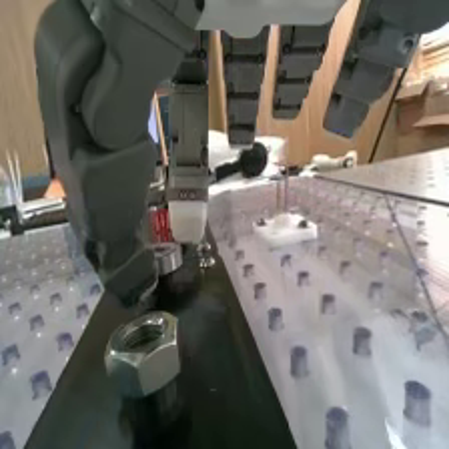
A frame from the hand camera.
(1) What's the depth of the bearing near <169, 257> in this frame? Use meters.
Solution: Around 0.132 m.
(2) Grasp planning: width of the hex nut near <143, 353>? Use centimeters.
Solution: Around 1.9 cm.
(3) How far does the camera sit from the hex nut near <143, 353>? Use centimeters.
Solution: Around 6.7 cm.
